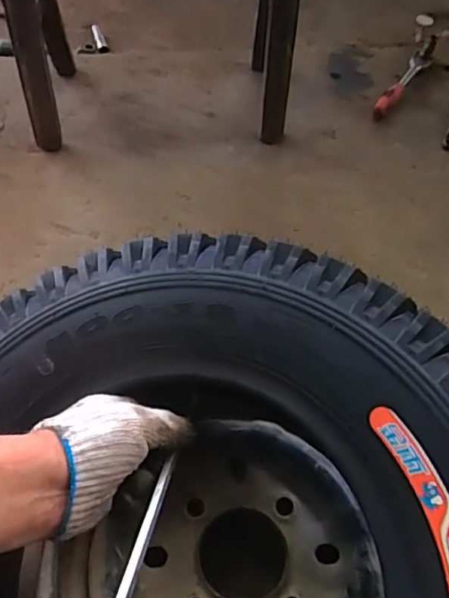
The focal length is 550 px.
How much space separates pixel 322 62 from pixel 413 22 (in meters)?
0.307

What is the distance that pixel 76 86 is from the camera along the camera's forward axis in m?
1.009

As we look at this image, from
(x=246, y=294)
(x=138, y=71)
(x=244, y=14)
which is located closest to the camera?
(x=246, y=294)

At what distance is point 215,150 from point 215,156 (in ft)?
0.044

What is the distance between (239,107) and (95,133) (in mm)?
252

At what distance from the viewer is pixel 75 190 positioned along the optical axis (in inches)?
33.85

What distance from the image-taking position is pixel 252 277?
421 mm

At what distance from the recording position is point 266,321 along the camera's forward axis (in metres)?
0.404

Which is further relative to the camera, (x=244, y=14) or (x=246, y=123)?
(x=244, y=14)

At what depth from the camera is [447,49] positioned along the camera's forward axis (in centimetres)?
112.4

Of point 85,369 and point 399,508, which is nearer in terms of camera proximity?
point 399,508

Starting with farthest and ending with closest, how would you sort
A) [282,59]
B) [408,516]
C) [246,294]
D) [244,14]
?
[244,14]
[282,59]
[246,294]
[408,516]

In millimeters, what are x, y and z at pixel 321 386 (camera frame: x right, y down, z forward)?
(68, 61, 386)

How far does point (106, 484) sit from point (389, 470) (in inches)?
7.32

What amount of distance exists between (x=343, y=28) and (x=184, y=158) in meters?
0.549

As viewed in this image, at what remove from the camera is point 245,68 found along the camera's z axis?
106.5 cm

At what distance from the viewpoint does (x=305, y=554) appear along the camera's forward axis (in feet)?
1.568

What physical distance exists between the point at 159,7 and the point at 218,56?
0.254 meters

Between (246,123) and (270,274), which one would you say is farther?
(246,123)

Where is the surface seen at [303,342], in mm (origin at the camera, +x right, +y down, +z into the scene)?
(57, 31, 394)

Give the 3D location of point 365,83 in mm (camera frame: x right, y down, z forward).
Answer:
(266, -407, 1060)

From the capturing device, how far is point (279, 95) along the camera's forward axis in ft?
3.027

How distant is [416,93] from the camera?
104.5 cm
